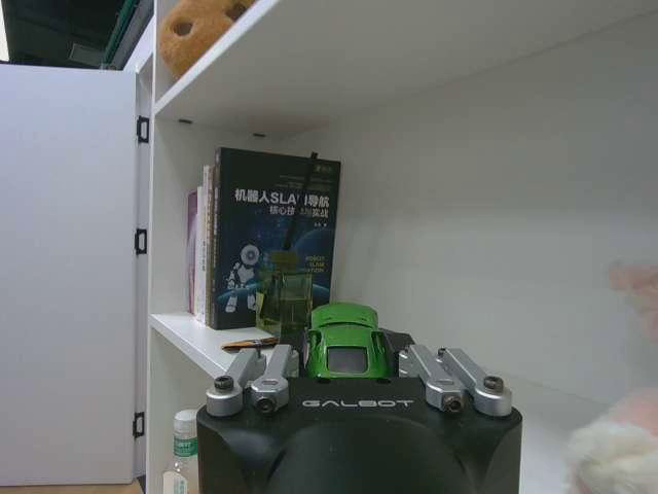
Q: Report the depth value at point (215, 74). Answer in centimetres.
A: Approximately 47.5 centimetres.
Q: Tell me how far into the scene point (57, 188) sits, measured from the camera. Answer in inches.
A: The camera is 62.2 inches from point (57, 188).
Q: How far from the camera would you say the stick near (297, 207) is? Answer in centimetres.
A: Looks like 54.3 centimetres.
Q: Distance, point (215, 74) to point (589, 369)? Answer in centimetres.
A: ~49.4 centimetres
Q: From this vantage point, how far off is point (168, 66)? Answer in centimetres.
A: I'd estimate 60.6 centimetres.
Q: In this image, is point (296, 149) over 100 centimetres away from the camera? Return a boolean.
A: false
